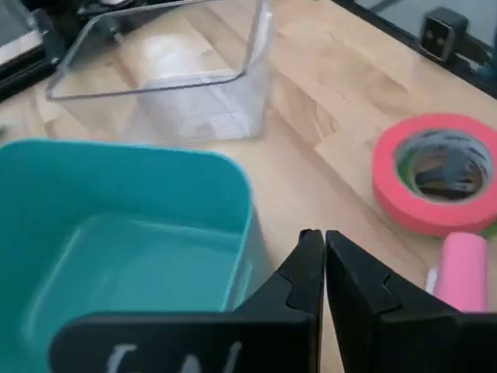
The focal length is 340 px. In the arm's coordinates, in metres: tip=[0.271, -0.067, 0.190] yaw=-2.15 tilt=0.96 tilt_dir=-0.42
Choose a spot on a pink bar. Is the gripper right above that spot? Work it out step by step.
Pink bar: pixel (461, 289)
Spot straight below the gripper: (364, 348)
Gap right in the picture ≈ 0.067 m
Gap up in the picture ≈ 0.019 m
Picture right, in the arm's axes = (cos(yaw), sin(yaw)) = (cos(-2.15), sin(-2.15)) = (-0.547, -0.837)
Picture up, in the arm's axes = (-sin(yaw), cos(yaw)) = (0.837, -0.547)
Move = gap right × picture right + gap up × picture up = 0.067 × (-0.547, -0.837) + 0.019 × (0.837, -0.547) = (-0.021, -0.066) m
New position = tip + move = (0.271, -0.067) + (-0.021, -0.066) = (0.250, -0.133) m
Distance to move = √((-0.021)² + (-0.066)²) = 0.069 m
Lined up (within 0.02 m)? 0.069 ≥ 0.02, so no
